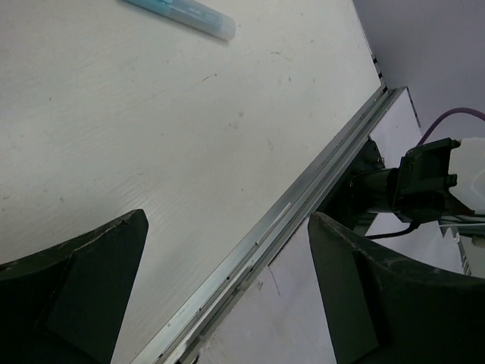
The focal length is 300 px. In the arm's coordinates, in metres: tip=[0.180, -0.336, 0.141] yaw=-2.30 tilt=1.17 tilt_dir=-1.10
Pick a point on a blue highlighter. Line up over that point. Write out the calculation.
Blue highlighter: pixel (183, 14)
Where the gripper would land: (132, 221)
Offset right in the picture ≈ 0.028 m
Offset up in the picture ≈ 0.190 m
Picture right, in the arm's axes = (cos(yaw), sin(yaw)) = (cos(-2.30), sin(-2.30)) = (-0.666, -0.746)
Picture up, in the arm's axes = (-sin(yaw), cos(yaw)) = (0.746, -0.666)
Move = offset right × picture right + offset up × picture up = 0.028 × (-0.666, -0.746) + 0.190 × (0.746, -0.666) = (0.123, -0.147) m
New position = tip + move = (0.180, -0.336) + (0.123, -0.147) = (0.303, -0.483) m
Length of the move = √(0.123² + (-0.147)²) = 0.192 m
Already lined up (within 0.02 m)? 0.192 ≥ 0.02, so no
